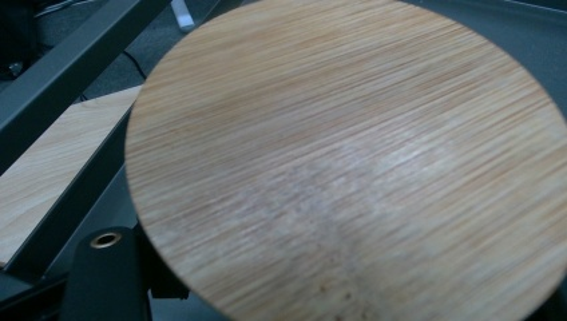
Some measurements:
### what is distance of the surface at x=63, y=181 to the camera
(in meters)
0.270

### What is the true 3D distance from the surface at x=86, y=106 to the surface at x=94, y=149? (in meters)
0.075

### So how far away from us is the surface at x=2, y=194 in this picture? (in meters)
0.252

### The surface at x=60, y=139 or the surface at x=333, y=178, which one's closer?
surface at x=333, y=178

### What is the range offset of the surface at x=86, y=106 behind the surface at x=35, y=187? (in meters)
0.090

### Estimate the camera's range to the surface at x=94, y=149. (in meters)
0.311

